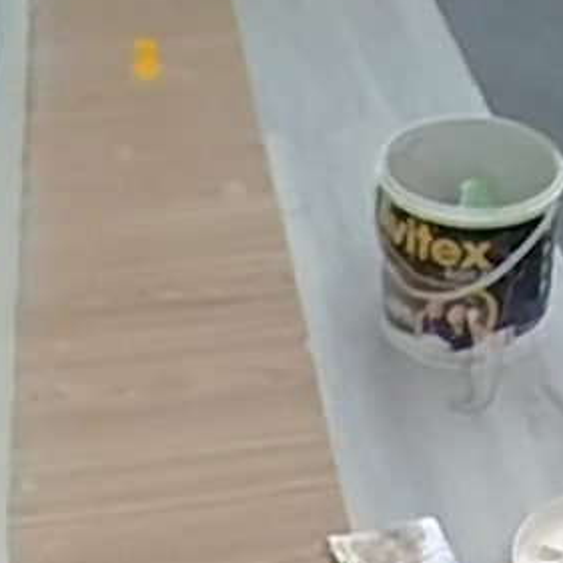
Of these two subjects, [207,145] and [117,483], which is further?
[207,145]

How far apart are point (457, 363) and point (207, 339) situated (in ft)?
0.878

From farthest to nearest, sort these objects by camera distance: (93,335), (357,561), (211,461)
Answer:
1. (93,335)
2. (211,461)
3. (357,561)

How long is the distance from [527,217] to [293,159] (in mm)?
477

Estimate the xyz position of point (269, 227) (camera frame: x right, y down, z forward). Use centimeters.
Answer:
(-1.3, -6.2, 147.6)

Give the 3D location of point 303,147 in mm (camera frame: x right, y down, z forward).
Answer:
(29, -167, 1598)

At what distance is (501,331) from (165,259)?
1.373 ft

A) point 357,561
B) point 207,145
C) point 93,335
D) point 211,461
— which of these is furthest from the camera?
point 207,145

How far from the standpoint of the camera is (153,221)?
4.944 ft

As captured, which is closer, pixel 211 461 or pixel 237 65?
pixel 211 461

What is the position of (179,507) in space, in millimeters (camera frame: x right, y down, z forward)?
(-91, 201, 1116)

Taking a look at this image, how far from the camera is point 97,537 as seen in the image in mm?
1087

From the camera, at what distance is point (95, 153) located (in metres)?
1.622

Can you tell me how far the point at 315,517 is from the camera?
109.6 centimetres

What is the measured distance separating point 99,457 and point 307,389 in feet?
0.700

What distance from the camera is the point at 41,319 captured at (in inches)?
53.47

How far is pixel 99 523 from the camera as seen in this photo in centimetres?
110.1

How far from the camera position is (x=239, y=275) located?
1.411m

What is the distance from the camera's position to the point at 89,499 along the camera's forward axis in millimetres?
1126

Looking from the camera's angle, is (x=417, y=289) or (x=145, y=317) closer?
(x=417, y=289)

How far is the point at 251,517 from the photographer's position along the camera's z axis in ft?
3.618

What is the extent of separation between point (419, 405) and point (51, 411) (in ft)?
1.153

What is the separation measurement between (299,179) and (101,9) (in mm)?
547
